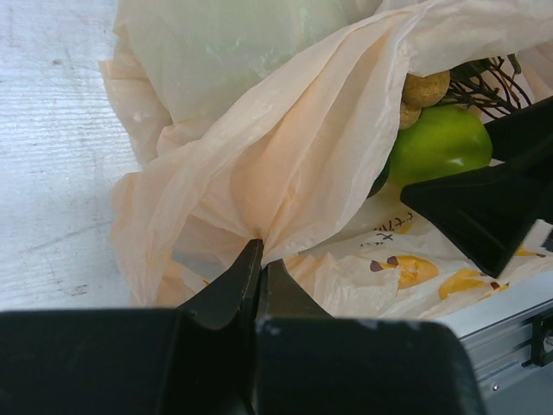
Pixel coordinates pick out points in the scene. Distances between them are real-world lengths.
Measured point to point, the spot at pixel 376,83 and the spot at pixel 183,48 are 125 mm apart.
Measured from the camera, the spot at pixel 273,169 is 146 mm away.
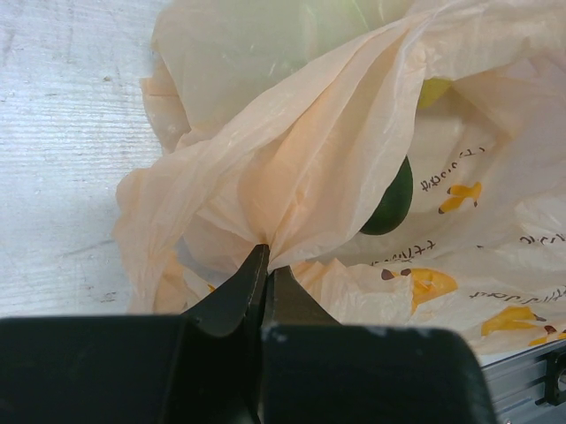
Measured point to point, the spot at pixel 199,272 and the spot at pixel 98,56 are 143 mm apart.
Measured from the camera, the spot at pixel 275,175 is 153 mm away.
